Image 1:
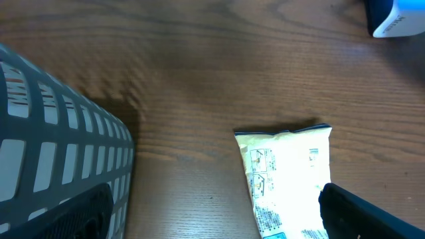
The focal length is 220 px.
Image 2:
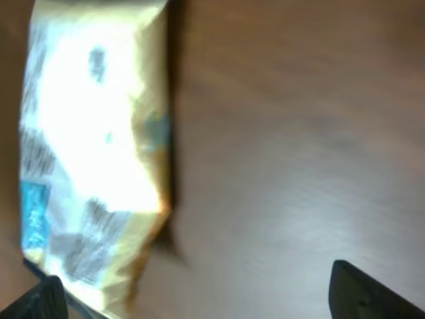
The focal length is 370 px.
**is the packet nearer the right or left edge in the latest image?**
Left

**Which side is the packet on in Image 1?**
Right

